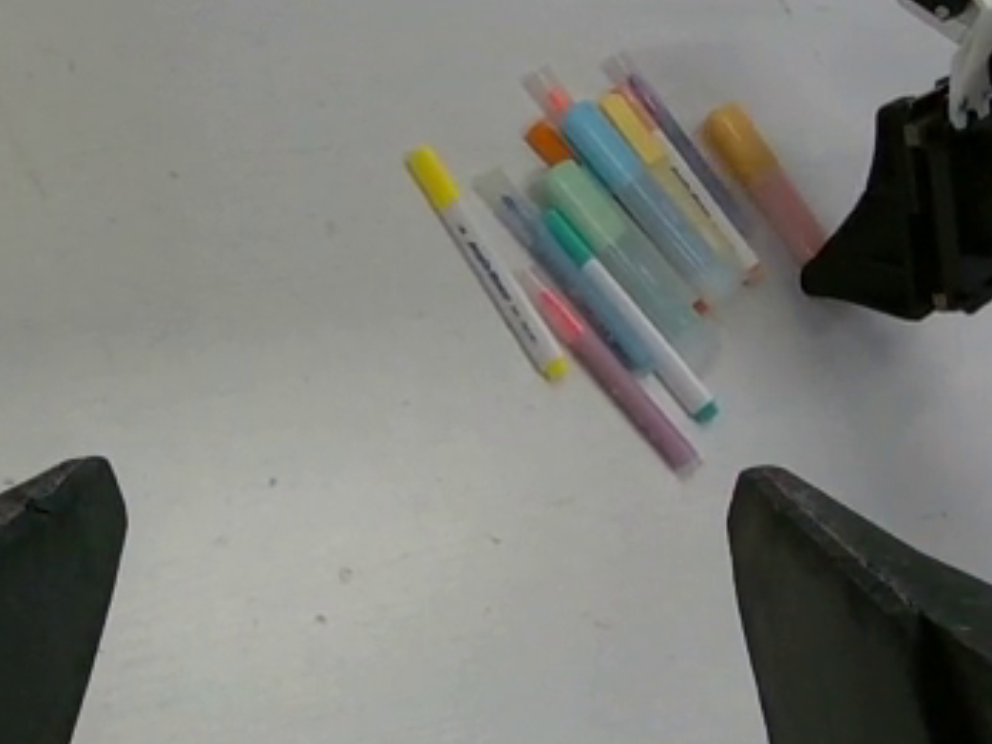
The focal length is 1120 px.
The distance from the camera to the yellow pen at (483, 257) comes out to 50.5 cm.
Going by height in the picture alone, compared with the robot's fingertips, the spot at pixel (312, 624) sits lower.
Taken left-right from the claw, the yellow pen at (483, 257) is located 1.3 cm to the right.
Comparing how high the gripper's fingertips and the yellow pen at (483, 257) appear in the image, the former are lower.
